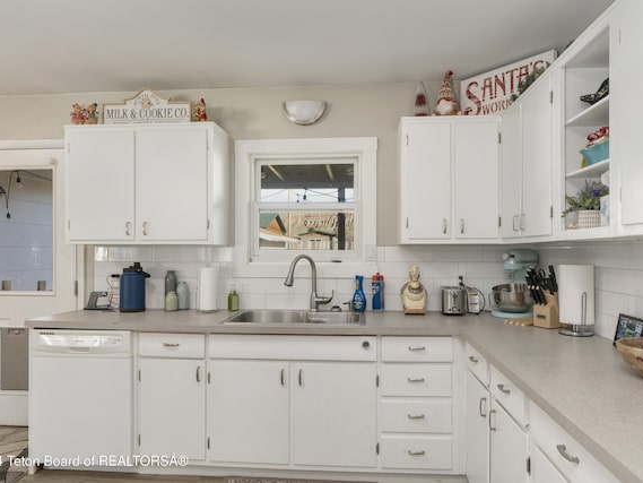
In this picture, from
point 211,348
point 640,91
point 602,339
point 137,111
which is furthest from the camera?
point 137,111

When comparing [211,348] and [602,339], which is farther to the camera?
[211,348]

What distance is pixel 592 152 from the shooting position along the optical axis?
1739mm

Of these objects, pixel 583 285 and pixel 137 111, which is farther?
pixel 137 111

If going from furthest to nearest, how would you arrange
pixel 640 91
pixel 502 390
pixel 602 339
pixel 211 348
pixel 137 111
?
pixel 137 111
pixel 211 348
pixel 602 339
pixel 502 390
pixel 640 91

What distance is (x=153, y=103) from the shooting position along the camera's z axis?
9.50 ft

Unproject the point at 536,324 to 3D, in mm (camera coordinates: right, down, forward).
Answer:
(1212, 465, 2354)

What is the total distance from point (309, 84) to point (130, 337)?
6.82 ft

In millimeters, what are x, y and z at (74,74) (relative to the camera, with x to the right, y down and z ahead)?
(-1699, -1149, 2878)

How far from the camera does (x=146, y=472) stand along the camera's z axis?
251cm

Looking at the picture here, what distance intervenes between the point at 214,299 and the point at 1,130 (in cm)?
217

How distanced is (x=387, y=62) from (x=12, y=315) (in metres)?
3.29

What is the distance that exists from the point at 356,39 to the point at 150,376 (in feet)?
7.54

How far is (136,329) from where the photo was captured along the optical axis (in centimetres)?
248

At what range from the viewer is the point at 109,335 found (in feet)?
8.14

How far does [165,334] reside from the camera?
247cm

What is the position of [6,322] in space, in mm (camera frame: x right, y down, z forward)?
(-2395, 618, 3186)

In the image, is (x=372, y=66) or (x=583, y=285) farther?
(x=372, y=66)

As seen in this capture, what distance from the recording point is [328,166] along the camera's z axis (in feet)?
10.4

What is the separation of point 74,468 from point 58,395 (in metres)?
0.47

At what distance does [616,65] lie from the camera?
59.0 inches

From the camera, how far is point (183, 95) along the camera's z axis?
314cm

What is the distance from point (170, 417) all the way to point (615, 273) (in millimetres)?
2515
